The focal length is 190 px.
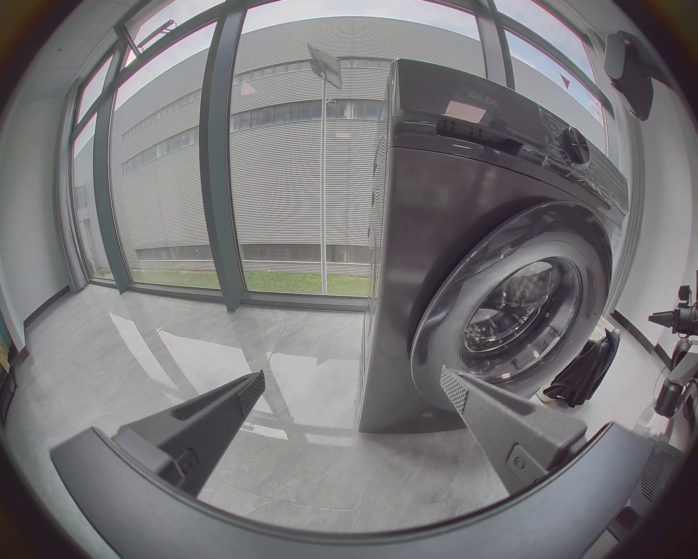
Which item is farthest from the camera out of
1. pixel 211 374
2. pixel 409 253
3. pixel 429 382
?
pixel 211 374

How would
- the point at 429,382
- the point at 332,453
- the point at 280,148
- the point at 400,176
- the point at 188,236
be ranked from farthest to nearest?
the point at 188,236 → the point at 280,148 → the point at 332,453 → the point at 429,382 → the point at 400,176

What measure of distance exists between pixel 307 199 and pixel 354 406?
0.951m

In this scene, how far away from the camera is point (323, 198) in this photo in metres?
0.919

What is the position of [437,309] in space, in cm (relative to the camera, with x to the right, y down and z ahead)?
(11.8, 4.0, 23.3)

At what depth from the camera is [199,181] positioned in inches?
33.55

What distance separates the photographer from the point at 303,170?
858mm

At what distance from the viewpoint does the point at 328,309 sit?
1.118 m

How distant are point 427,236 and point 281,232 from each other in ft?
3.075

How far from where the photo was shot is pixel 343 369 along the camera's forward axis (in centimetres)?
73.8

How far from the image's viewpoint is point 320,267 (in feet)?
3.571

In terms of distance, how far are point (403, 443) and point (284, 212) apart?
112.8cm

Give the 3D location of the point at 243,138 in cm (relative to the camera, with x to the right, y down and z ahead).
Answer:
(-56.0, -74.6, 78.2)

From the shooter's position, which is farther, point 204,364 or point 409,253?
point 204,364

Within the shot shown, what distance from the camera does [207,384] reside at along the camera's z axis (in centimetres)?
59.8

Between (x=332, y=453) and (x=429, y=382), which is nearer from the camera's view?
(x=429, y=382)

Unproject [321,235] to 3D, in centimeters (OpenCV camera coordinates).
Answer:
(-14.5, -23.7, 100.5)

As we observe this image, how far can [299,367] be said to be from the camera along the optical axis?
2.429ft

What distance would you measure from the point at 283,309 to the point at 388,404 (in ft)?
2.863

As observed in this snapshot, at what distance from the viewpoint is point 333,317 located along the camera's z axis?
1.055 metres

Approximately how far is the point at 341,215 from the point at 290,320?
633 mm

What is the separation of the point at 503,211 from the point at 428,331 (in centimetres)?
19.4

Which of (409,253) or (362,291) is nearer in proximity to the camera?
(409,253)
